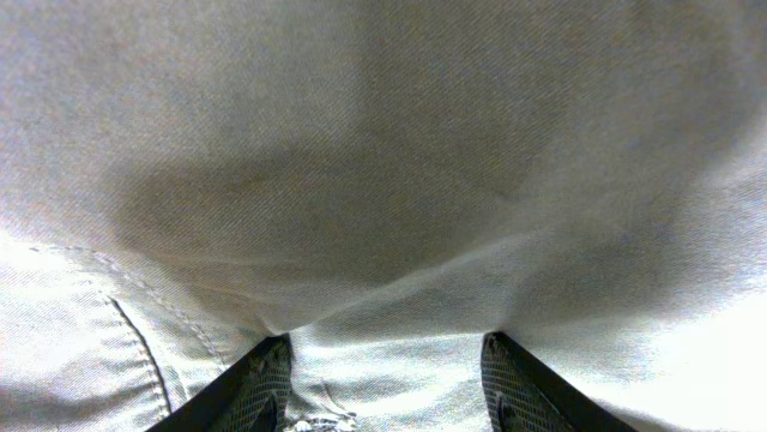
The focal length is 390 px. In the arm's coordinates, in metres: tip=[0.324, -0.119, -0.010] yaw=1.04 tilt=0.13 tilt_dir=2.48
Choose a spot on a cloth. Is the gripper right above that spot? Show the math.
Cloth: at (384, 180)
Going straight down, the gripper lands at: (382, 346)
Gap right in the picture ≈ -0.001 m
Gap up in the picture ≈ 0.043 m
Picture right, in the arm's axes = (cos(yaw), sin(yaw)) = (cos(1.04), sin(1.04)) = (0.506, 0.862)
Picture up, in the arm's axes = (-sin(yaw), cos(yaw)) = (-0.862, 0.506)
Move = gap right · picture right + gap up · picture up = -0.001 · (0.506, 0.862) + 0.043 · (-0.862, 0.506) = (-0.038, 0.021) m
New position = tip + move = (0.324, -0.119) + (-0.038, 0.021) = (0.286, -0.098) m
Length of the move = √((-0.038)² + 0.021²) = 0.043 m
Lined up (within 0.02 m)? 0.043 ≥ 0.02, so no
